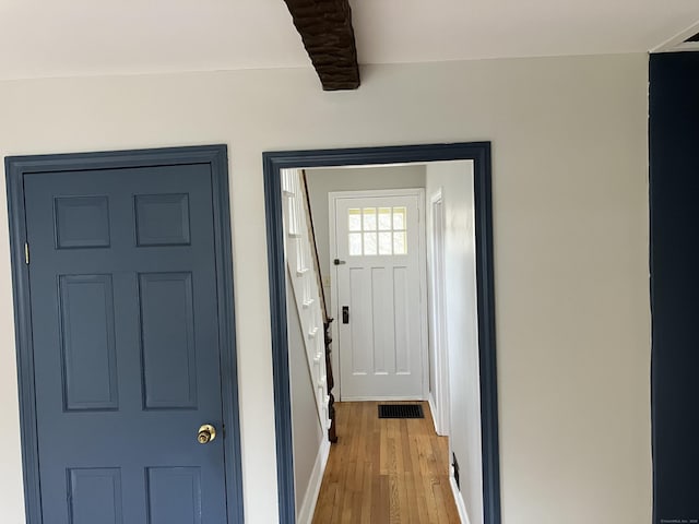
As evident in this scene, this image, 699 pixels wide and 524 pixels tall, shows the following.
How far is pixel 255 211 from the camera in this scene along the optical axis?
185cm

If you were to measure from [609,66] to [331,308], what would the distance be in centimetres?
327

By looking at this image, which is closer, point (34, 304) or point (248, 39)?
point (248, 39)

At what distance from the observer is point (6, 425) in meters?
1.93

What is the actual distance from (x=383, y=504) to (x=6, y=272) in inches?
92.1

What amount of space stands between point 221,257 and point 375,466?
2205 mm

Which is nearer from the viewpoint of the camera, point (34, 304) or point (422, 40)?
point (422, 40)

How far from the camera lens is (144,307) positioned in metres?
1.88

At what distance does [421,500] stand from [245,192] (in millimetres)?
2192

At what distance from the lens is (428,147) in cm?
178

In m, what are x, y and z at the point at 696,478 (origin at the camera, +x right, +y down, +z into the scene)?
(1.29, 0.81, 1.77)

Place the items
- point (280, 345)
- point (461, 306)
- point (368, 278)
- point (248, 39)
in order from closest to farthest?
point (248, 39) → point (280, 345) → point (461, 306) → point (368, 278)

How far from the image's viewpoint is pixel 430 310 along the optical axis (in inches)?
174

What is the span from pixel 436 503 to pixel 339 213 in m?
2.63

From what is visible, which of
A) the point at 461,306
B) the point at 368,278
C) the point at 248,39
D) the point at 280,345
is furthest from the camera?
the point at 368,278

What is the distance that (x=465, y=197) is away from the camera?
2293 millimetres

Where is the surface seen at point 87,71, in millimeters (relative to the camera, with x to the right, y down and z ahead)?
(-998, -728, 1812)

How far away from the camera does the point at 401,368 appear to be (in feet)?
15.1

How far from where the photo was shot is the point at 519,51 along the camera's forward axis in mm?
1732

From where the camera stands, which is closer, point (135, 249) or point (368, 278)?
point (135, 249)

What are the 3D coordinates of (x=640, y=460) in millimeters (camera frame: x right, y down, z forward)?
(1103, 751, 1799)

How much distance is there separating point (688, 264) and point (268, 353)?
1612mm

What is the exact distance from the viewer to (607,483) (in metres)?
1.81
